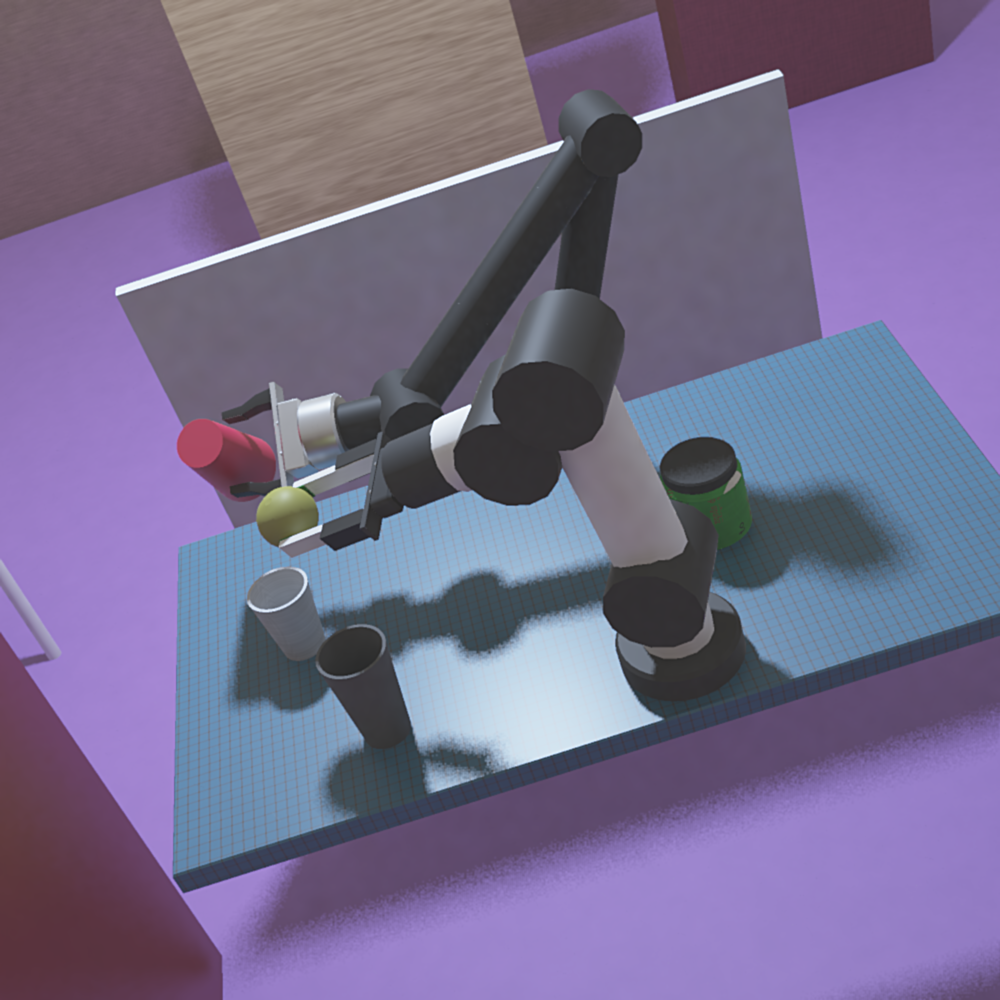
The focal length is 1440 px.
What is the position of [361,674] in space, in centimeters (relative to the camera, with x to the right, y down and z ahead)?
(-12.8, 16.1, 133.3)

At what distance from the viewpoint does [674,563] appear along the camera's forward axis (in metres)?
1.28

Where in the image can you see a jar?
(709, 484)

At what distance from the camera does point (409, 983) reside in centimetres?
212.4

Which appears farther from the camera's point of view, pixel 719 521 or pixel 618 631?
pixel 719 521

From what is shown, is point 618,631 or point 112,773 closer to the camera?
point 618,631

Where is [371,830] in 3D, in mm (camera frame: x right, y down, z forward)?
(-122, 313, 1366)

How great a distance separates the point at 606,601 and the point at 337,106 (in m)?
2.09

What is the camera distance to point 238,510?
6.979 feet

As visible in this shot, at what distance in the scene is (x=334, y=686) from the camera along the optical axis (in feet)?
4.42

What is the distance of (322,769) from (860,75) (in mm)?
3043

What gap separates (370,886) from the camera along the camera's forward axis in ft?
7.48

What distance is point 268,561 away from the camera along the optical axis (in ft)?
5.53

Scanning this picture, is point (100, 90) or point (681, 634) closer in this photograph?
point (681, 634)

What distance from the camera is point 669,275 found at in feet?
6.60

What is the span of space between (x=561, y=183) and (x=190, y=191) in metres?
3.31

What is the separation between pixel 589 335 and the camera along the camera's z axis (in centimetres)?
116.7

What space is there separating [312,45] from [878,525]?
200.3cm
